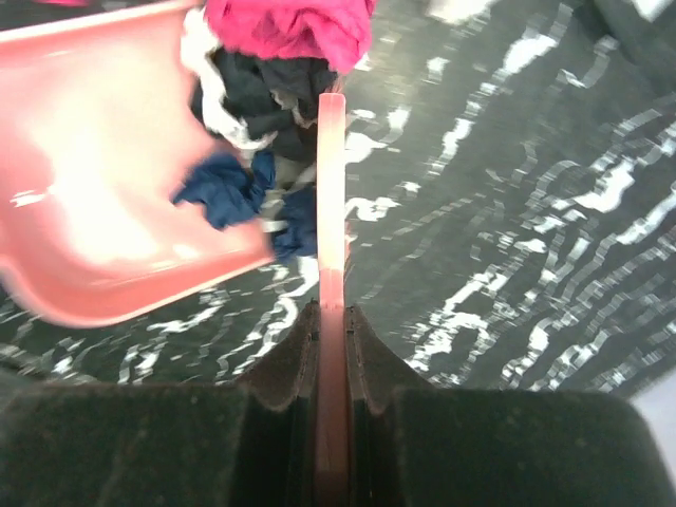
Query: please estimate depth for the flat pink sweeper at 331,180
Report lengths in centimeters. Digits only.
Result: 11.7
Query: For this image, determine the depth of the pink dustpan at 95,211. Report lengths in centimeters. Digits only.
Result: 22.4
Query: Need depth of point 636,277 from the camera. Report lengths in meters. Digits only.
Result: 0.343
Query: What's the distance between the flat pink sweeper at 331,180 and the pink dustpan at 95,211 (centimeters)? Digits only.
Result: 16.9
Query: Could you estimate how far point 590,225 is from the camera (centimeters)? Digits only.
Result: 30.6
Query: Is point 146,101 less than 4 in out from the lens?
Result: no
